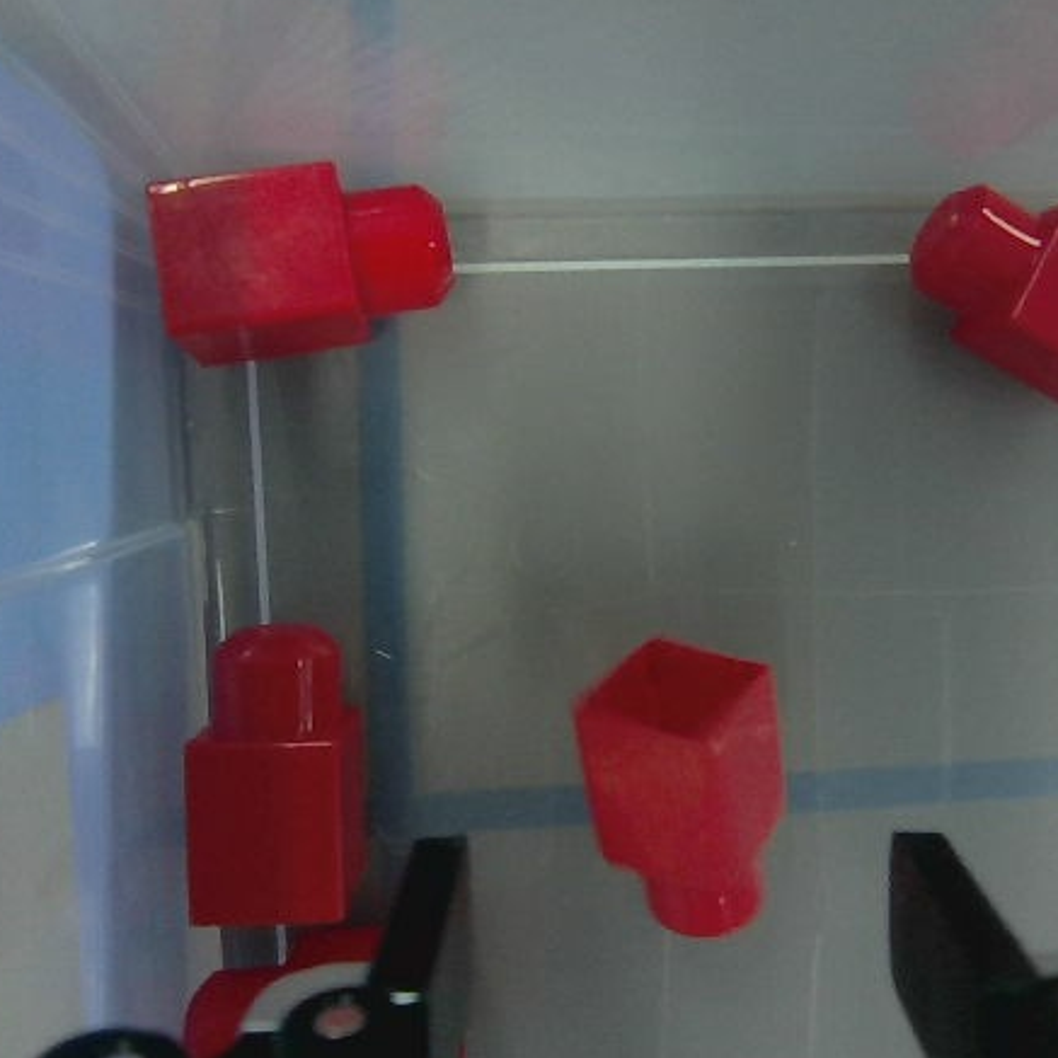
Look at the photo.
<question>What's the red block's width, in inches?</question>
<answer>1.7</answer>
